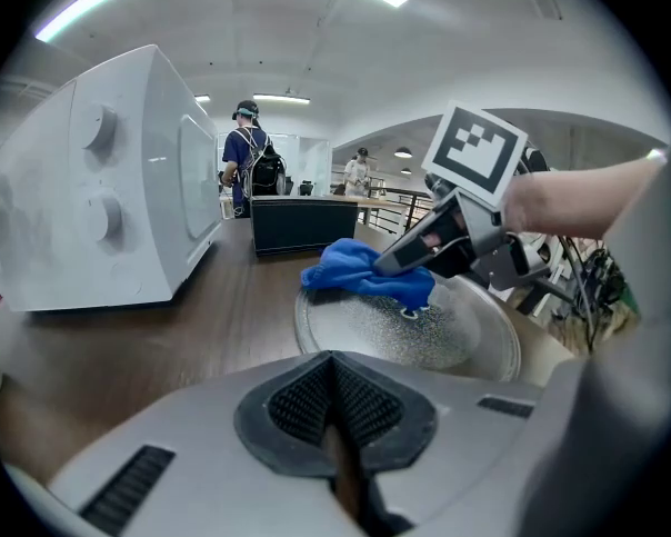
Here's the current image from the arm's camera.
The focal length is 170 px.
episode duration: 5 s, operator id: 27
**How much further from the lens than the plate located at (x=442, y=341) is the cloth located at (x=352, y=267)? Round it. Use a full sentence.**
The cloth located at (x=352, y=267) is farther from the camera than the plate located at (x=442, y=341) by 5cm.

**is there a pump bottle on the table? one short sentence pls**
No, there's no pump bottle on the table.

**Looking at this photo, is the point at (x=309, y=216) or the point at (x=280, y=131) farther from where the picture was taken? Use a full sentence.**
Comparing how far the point at (x=309, y=216) and the point at (x=280, y=131) are from the camera, the farther is the point at (x=280, y=131).

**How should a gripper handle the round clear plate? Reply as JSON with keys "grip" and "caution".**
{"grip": "pinch the rim gently and keep it level", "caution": "it looks like glass, so avoid squeezing hard or knocking it"}

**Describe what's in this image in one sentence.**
A hand-held gripper with a square marker on it holds a blue cloth over a round clear plate on a table, next to a white box-like appliance with two knobs, with people in the background.

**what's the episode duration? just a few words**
5 s

